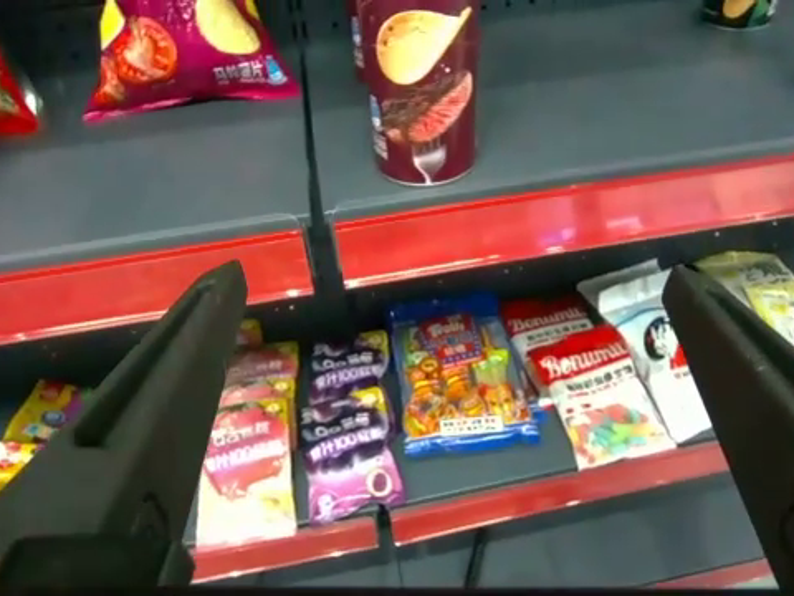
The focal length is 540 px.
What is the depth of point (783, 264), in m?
0.833
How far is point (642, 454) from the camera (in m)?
0.640
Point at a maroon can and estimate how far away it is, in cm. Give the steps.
Location: (419, 100)
Opposite edges: (369, 92), (475, 92)
Size in pixels = 475 - 369 = 106 px
Actual size ≈ 6.0 cm
Distance from the camera = focal length * actual size / size in pixels = 540 * 6.0 / 106 = 30.6 cm
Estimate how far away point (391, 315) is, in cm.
75.7
